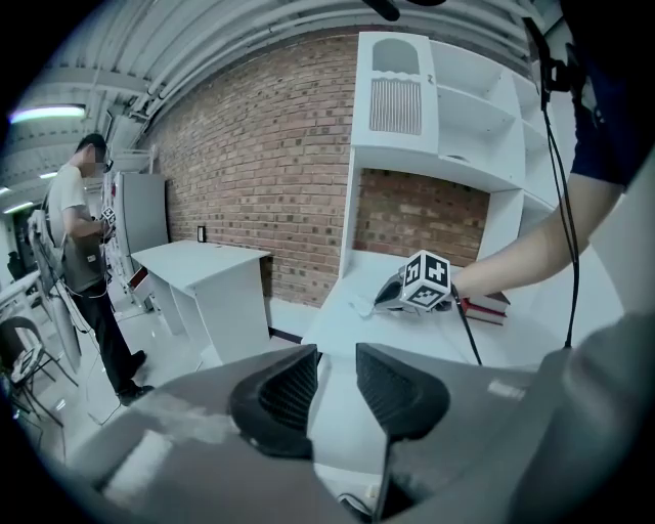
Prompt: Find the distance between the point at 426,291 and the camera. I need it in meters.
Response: 0.232m

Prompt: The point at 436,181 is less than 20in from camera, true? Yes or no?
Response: no

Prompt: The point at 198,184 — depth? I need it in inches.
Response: 40.7in

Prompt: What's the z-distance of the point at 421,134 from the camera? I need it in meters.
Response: 0.380m

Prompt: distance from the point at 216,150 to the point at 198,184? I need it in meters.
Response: 0.363m

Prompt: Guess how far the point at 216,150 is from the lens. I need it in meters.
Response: 0.894m

